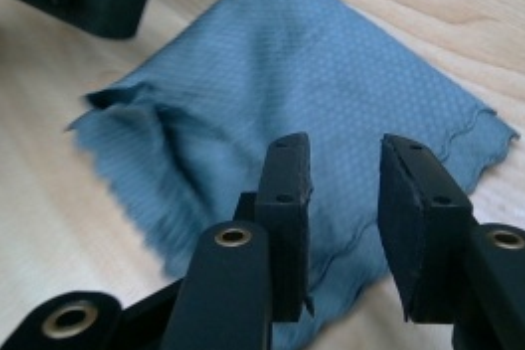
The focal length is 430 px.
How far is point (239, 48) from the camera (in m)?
0.17
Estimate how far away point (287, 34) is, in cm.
17.6
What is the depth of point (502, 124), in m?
0.15
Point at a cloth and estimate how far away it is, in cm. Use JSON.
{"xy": [283, 66], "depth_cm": 16.9}
